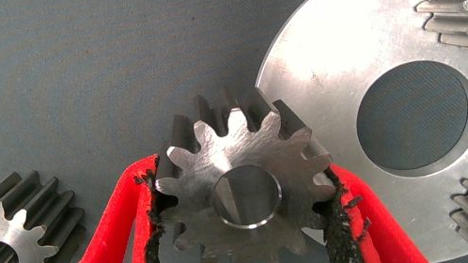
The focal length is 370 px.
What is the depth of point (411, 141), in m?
0.164
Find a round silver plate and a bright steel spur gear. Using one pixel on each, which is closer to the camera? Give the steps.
Round silver plate: at (357, 30), depth ≈ 14.9 cm
Bright steel spur gear: at (282, 163), depth ≈ 8.1 cm
Compare the depths: 8.1 < 14.9
Closer to the camera: bright steel spur gear
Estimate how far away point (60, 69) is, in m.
0.165
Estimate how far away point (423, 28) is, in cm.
14.9
